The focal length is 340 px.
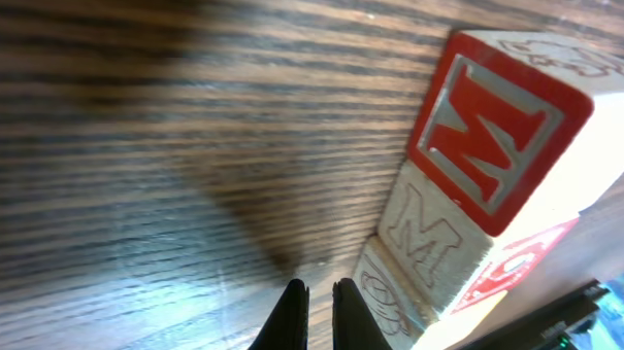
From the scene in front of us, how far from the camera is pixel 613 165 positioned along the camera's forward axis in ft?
0.203

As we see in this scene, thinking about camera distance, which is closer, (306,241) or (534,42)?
(534,42)

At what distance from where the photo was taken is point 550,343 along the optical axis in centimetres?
35.0

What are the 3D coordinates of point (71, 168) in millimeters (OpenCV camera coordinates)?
(-36, -1, 51)

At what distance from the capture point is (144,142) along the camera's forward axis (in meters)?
0.053

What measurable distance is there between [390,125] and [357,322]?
43 mm

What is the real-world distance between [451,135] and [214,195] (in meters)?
0.049

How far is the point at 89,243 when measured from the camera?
60mm

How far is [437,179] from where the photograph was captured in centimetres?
7.3

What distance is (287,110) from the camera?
0.199ft

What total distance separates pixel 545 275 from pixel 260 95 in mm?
306

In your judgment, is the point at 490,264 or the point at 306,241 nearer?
the point at 490,264

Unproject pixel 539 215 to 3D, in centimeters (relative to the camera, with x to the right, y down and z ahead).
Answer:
(4.3, 0.8, 6.3)

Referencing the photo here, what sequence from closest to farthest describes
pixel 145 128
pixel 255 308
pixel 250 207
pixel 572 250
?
pixel 145 128 → pixel 250 207 → pixel 255 308 → pixel 572 250

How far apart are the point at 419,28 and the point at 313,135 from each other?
0.092 ft

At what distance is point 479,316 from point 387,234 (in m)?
0.038

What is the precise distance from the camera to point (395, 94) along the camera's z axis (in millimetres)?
70

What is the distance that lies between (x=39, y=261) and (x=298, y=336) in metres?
0.049

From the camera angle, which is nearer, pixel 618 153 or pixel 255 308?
pixel 618 153

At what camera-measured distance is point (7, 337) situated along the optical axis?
66 millimetres

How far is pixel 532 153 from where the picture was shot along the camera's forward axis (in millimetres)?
53

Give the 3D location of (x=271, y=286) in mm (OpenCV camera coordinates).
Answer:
(-12, 32, 97)

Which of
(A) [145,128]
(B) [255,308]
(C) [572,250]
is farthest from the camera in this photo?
(C) [572,250]
